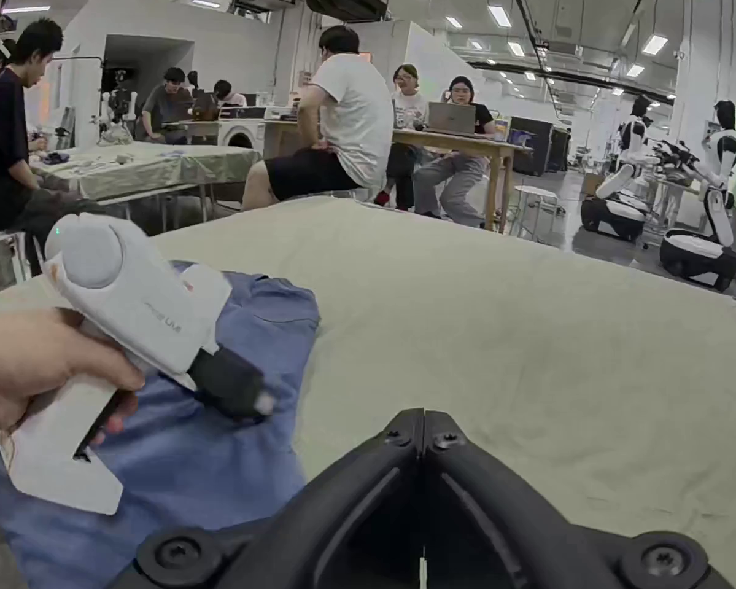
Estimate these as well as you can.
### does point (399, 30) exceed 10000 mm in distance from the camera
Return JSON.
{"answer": false}

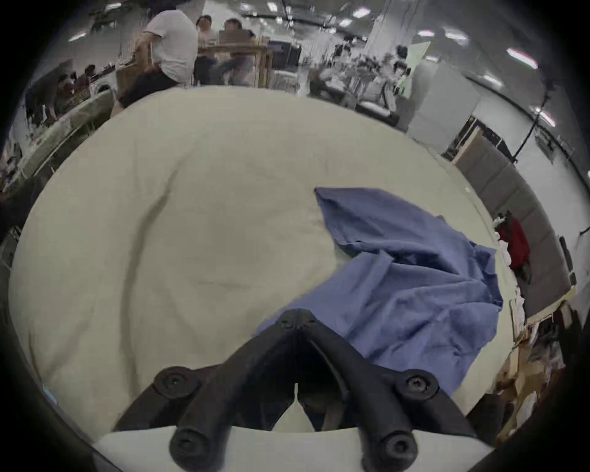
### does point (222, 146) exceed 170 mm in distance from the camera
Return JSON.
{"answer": true}

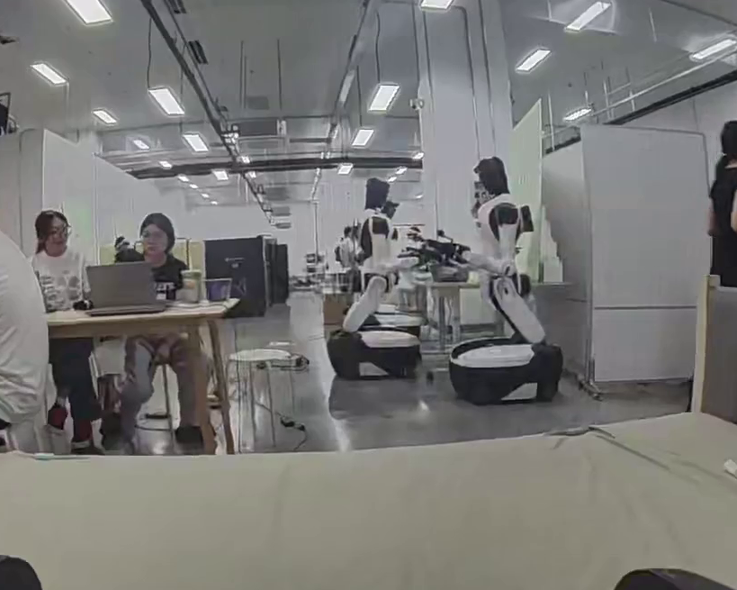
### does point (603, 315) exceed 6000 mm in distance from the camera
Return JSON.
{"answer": false}

